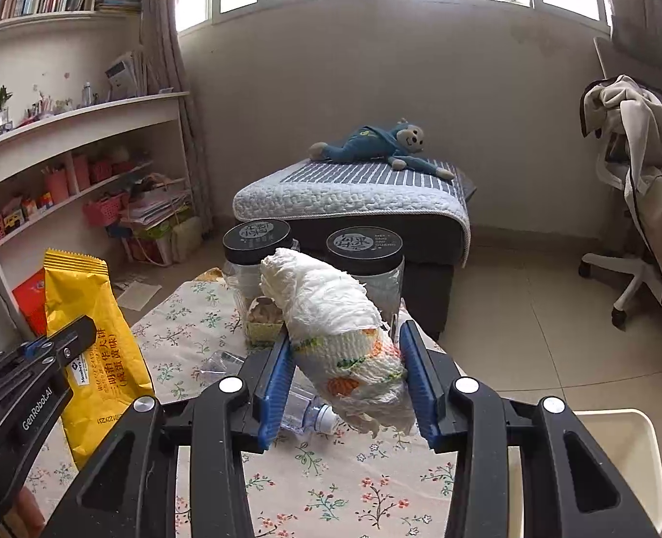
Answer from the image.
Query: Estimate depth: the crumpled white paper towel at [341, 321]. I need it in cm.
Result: The depth is 10.0 centimetres.
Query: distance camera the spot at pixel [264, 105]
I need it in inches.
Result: That's 43.5 inches.
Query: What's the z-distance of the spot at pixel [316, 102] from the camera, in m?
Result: Roughly 1.056 metres from the viewpoint.
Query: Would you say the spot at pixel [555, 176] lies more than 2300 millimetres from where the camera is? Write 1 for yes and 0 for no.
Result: 0
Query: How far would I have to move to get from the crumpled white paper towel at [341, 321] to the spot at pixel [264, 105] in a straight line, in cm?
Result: The distance is about 125.8 centimetres.
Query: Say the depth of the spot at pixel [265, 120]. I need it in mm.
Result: Looks like 1138 millimetres.
